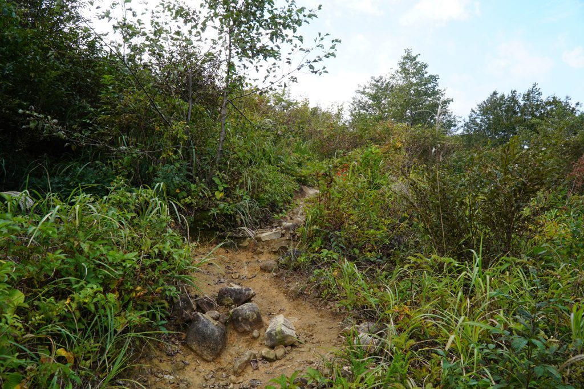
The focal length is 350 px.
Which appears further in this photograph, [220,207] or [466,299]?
[220,207]

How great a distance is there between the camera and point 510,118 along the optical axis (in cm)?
2536

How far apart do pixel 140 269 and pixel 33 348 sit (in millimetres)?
868

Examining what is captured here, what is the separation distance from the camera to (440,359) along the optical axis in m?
2.29

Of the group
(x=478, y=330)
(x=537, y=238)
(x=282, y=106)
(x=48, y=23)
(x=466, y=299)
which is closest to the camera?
(x=478, y=330)

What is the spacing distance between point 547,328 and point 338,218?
2.35 meters

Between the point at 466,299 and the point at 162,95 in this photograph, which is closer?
the point at 466,299

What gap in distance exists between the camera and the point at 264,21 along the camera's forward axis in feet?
15.1

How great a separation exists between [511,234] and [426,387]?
80.1 inches

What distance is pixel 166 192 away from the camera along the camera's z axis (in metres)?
4.42

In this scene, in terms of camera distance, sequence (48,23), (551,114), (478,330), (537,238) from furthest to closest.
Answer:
(551,114), (48,23), (537,238), (478,330)

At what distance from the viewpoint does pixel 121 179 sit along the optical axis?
4141 mm

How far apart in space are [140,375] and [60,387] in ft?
1.86

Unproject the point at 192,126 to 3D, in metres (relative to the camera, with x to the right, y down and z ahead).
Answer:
(-1.38, -0.95, 4.80)

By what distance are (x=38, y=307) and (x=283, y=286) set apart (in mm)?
2229

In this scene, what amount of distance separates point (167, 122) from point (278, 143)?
2.67 meters

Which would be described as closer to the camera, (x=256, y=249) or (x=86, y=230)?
(x=86, y=230)

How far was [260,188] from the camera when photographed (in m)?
5.26

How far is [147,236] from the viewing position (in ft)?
10.2

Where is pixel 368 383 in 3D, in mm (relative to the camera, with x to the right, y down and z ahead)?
(489, 1216, 2225)

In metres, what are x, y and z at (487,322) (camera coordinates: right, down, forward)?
(1.41, 0.92, 2.48)

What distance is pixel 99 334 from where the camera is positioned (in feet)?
7.77

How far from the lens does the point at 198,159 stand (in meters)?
4.88
